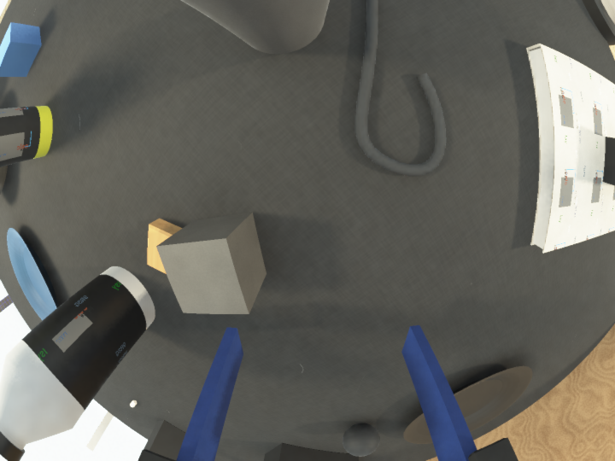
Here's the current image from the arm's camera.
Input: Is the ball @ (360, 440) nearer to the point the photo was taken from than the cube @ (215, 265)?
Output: no
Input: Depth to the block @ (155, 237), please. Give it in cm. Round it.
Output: 13 cm
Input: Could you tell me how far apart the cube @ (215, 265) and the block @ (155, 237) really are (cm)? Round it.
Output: 6 cm
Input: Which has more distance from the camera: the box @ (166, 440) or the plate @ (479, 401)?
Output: the box
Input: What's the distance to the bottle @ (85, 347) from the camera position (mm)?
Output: 92 mm
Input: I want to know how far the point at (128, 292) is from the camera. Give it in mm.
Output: 146 mm
